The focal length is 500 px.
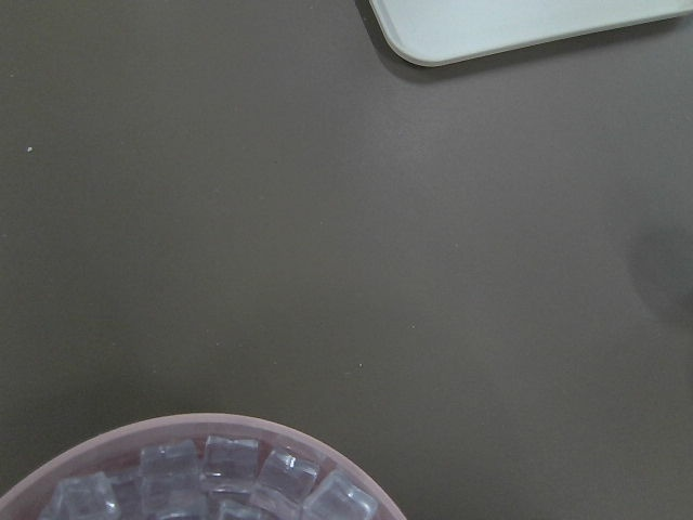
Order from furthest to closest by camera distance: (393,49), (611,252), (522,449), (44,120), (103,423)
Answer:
(393,49) → (611,252) → (44,120) → (522,449) → (103,423)

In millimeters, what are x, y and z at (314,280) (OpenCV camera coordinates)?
(-21, 11, 325)

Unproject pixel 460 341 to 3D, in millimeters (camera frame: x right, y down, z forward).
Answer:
(73, 51, 324)

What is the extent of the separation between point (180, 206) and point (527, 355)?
246 mm

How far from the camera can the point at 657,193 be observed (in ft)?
1.245

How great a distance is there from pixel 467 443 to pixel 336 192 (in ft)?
0.596

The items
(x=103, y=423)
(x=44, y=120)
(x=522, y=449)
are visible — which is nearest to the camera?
(x=103, y=423)

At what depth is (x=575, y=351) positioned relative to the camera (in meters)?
0.332

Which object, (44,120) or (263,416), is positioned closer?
(263,416)

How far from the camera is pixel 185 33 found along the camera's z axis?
0.372 metres

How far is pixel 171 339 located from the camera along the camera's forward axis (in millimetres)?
302

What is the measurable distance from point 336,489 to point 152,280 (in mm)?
173

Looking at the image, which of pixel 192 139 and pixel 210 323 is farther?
pixel 192 139

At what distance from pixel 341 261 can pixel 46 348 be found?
0.183m

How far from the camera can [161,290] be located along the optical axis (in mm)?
311

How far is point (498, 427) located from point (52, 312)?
278mm

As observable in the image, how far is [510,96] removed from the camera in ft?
1.281

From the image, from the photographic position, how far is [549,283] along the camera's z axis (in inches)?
13.57

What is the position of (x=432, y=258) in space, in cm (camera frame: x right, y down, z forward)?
(5.8, -0.3, 34.0)

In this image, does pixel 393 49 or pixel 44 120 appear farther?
pixel 393 49

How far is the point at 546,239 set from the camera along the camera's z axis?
0.355 m

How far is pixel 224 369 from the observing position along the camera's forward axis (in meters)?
0.300

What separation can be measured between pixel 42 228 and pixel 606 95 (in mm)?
423
